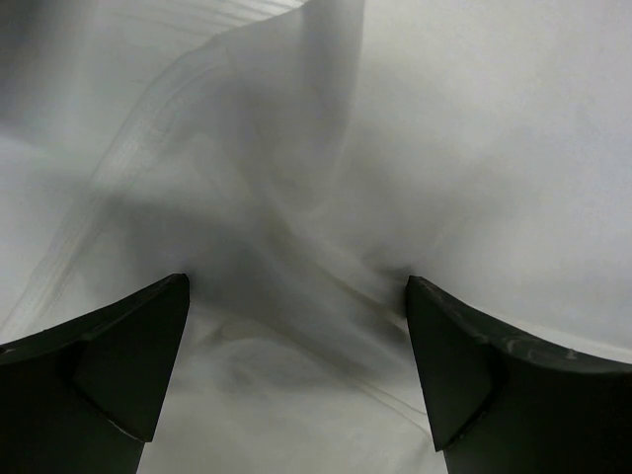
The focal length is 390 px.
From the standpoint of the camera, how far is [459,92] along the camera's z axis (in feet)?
0.400

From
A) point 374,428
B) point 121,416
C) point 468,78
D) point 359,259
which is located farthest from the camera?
point 374,428

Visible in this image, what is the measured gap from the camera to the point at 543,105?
0.123 m

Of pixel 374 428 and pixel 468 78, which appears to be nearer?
pixel 468 78

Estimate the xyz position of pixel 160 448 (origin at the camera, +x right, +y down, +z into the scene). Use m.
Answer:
(-0.073, 0.102, 0.188)

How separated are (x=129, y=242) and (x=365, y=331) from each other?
98mm

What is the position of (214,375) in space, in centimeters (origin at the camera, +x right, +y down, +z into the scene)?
(-4.1, 5.9, 16.9)

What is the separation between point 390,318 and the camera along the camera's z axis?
155 mm

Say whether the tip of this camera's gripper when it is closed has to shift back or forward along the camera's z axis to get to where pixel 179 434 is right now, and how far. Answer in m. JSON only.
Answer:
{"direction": "forward", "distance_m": 0.035}

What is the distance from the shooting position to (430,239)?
14.2 centimetres

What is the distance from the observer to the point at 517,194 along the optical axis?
0.441 ft

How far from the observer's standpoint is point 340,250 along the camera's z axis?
0.144 metres

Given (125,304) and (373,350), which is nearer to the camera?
(125,304)

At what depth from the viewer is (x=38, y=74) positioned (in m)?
0.122

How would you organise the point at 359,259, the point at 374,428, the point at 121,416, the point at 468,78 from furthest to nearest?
the point at 374,428 → the point at 359,259 → the point at 468,78 → the point at 121,416

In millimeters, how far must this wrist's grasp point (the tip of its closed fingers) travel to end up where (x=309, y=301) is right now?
10

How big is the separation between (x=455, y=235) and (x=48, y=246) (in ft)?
0.500

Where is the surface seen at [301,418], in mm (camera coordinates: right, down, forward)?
(-3, 81, 177)

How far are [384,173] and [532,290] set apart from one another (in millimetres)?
76

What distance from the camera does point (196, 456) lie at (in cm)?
19.0

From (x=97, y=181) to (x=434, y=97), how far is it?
0.118 metres

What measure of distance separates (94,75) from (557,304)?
0.608ft

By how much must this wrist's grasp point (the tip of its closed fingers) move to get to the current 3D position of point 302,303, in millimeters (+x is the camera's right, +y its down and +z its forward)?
(3, 8, 4)

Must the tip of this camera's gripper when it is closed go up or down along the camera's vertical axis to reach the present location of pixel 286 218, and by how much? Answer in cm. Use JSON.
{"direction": "up", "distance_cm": 2.5}

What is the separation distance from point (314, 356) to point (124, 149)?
108 millimetres

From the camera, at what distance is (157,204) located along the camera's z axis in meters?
0.138

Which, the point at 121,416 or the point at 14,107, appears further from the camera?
the point at 14,107
